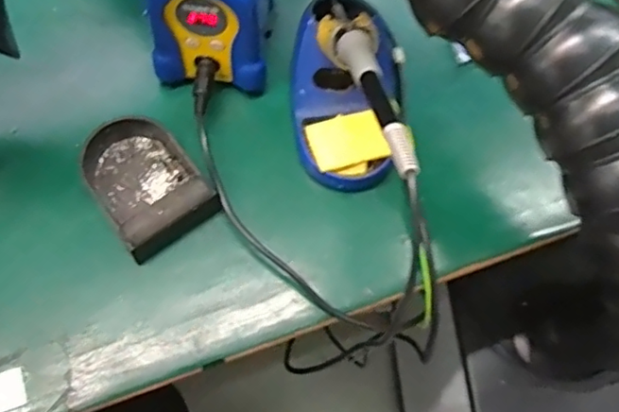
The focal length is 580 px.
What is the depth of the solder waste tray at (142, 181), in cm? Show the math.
Opposite edges: (105, 123), (181, 236)
Actual span across the view: about 10.3 cm
Span in the image = sqrt((181 - 105)^2 + (236 - 123)^2) = 136 px
Depth = focal length * actual span / span in the image = 580 * 10.3 / 136 = 43.9 cm
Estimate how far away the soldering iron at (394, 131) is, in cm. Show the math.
Opposite edges: (347, 32), (417, 173)
Actual span across the view: about 9.7 cm
Span in the image = sqrt((417 - 347)^2 + (173 - 32)^2) = 157 px
Depth = focal length * actual span / span in the image = 580 * 9.7 / 157 = 35.8 cm
